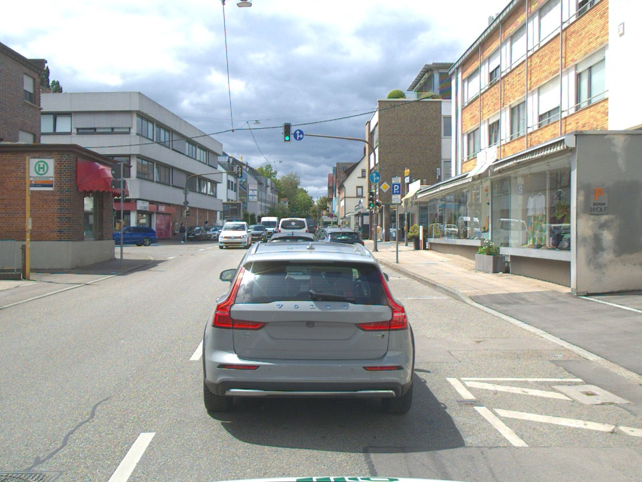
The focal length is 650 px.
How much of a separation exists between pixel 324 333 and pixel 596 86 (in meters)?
17.8

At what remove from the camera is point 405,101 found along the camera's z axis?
52.1m

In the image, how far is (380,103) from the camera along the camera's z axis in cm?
5215

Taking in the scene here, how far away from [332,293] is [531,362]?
300 cm

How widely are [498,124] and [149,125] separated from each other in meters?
38.8

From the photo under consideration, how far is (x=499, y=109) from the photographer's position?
28.7 m

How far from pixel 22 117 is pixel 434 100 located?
3115 centimetres

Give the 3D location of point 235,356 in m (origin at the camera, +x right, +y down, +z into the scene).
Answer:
(-0.66, 0.85, 4.98)

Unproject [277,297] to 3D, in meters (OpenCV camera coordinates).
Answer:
(-0.39, 0.48, 5.75)

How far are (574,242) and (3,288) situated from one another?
1430 cm

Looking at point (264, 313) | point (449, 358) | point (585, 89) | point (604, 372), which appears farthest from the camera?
point (585, 89)

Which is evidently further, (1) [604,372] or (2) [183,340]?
(2) [183,340]

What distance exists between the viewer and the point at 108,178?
24084 mm

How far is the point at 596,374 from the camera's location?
7.47 meters

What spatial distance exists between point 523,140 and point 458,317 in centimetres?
1545

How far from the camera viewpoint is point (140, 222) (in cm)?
5860

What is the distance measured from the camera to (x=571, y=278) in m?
15.4

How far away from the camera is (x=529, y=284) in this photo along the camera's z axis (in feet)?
52.7

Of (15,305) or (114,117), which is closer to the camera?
(15,305)

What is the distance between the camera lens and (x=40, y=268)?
22.8 meters

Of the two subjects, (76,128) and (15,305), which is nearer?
(15,305)

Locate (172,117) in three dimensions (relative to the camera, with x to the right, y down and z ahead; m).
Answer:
(-14.98, -11.90, 65.24)

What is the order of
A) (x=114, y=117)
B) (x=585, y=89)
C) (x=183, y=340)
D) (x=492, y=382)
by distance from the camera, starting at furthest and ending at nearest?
(x=114, y=117)
(x=585, y=89)
(x=183, y=340)
(x=492, y=382)
